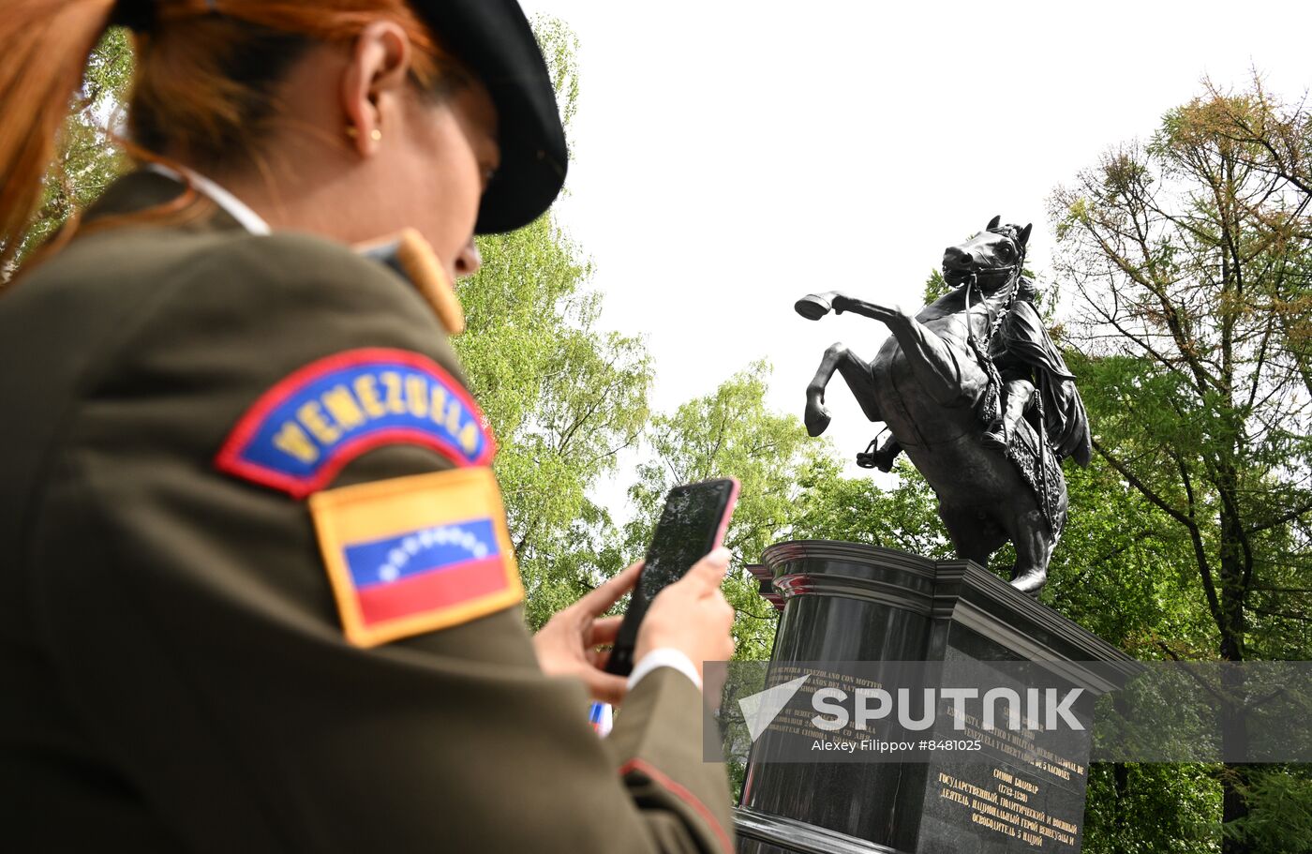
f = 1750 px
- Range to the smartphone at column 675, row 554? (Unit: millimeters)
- The camera is 1168 millimeters from the smartphone at column 675, row 554.
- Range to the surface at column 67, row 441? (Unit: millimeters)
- The camera is 1026 millimeters from the surface at column 67, row 441.
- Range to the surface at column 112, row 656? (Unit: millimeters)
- The camera is 1023 millimeters from the surface at column 112, row 656.
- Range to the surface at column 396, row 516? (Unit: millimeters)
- The camera is 1036 millimeters from the surface at column 396, row 516.
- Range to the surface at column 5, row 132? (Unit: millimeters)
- The camera is 1079 millimeters from the surface at column 5, row 132.
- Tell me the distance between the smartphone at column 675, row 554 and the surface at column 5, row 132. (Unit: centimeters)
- Around 49.9 centimeters, point to point.
